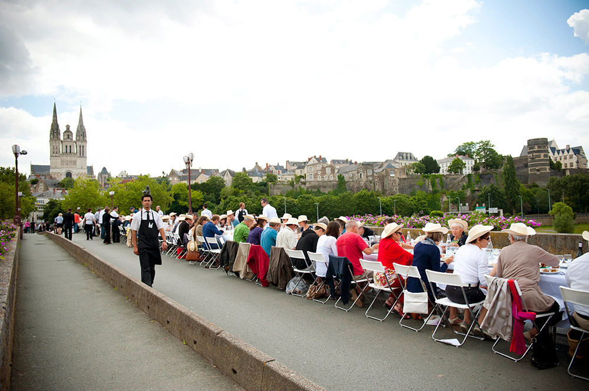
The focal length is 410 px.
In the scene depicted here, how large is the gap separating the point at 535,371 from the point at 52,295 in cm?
813

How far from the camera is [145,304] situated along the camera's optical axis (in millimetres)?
6246

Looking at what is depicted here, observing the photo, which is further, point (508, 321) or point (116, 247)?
point (116, 247)

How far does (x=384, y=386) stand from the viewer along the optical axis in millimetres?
3725

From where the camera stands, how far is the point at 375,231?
14.3 meters

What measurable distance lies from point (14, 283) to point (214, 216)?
6044 mm

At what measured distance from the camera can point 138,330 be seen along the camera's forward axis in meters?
5.49

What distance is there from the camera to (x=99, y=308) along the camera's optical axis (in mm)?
6770

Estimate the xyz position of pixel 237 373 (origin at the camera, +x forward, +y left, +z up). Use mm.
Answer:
(3748, 519, -1629)

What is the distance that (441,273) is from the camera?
4812mm

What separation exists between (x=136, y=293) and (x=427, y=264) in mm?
4578

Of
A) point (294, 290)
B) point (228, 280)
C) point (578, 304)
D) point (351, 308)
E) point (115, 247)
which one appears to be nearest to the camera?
point (578, 304)

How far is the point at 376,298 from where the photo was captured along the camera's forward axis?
6707 millimetres

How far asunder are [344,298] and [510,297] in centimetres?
282

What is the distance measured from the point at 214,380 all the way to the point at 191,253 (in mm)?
8352

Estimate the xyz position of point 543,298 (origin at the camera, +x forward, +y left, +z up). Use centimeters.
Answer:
(423, -257, -107)

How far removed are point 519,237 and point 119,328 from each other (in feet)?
17.1

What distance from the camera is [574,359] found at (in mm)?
4098

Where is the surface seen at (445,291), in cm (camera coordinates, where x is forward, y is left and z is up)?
(520, -191, -122)

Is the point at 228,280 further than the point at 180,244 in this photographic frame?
No

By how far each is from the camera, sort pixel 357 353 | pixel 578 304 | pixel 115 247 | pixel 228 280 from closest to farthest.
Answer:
pixel 578 304 < pixel 357 353 < pixel 228 280 < pixel 115 247

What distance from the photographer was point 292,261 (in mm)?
8047

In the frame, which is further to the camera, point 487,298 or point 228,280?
point 228,280
